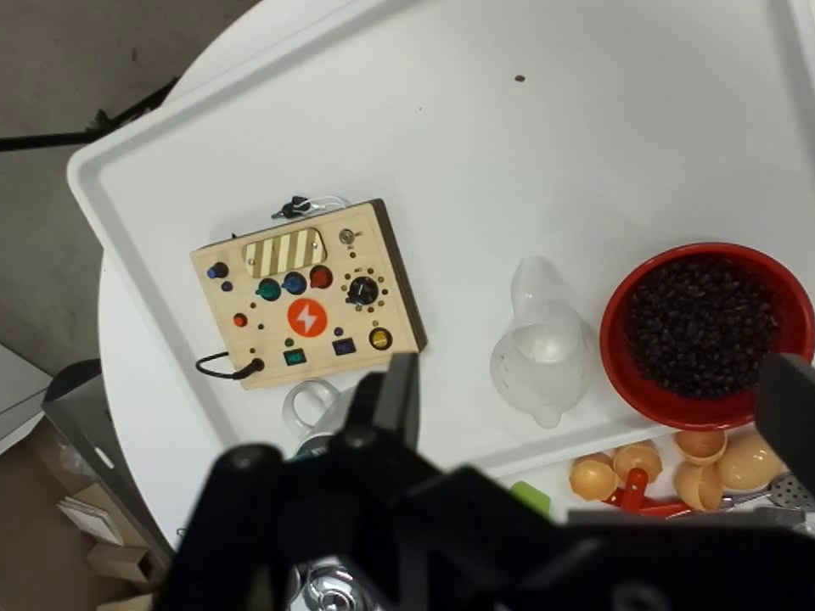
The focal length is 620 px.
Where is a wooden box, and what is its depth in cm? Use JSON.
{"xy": [340, 312], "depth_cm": 58.4}
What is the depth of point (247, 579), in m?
0.081
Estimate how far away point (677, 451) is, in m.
0.584
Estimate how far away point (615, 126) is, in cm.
50.9
